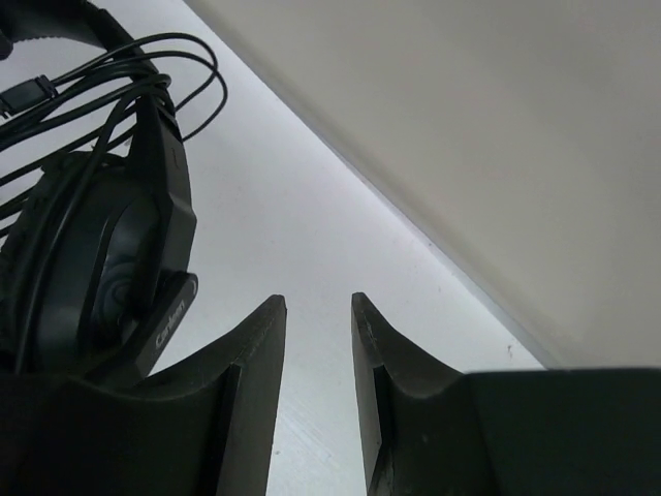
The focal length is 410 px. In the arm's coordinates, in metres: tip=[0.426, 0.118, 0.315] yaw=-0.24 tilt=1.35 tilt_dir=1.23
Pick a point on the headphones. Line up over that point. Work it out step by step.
Headphones: pixel (97, 288)
Where the gripper would land: (203, 395)
Error right in the image ≈ -0.073 m
Error up in the image ≈ 0.001 m
Image right, in the arm's axes = (cos(yaw), sin(yaw)) = (cos(-0.24), sin(-0.24)) = (0.971, -0.238)
Image up, in the arm's axes = (-sin(yaw), cos(yaw)) = (0.238, 0.971)
Move = error right × image right + error up × image up = -0.073 × (0.971, -0.238) + 0.001 × (0.238, 0.971) = (-0.071, 0.018) m
Target = tip + move = (0.426, 0.118) + (-0.071, 0.018) = (0.355, 0.136) m
Length of the move = √((-0.071)² + 0.018²) = 0.073 m
Lined up to begin with (within 0.02 m)? 0.073 ≥ 0.02, so no
